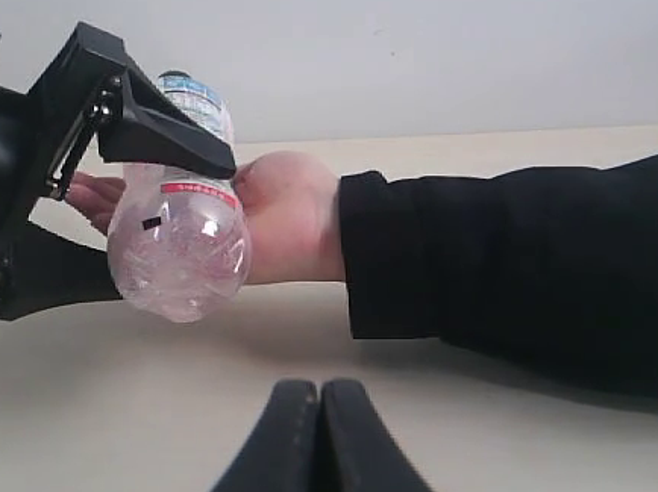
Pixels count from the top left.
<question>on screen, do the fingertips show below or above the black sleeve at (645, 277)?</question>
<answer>below</answer>
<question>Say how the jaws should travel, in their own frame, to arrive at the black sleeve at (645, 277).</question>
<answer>151mm right / 68mm down / 210mm forward</answer>
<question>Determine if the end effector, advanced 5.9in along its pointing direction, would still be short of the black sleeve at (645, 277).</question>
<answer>yes</answer>
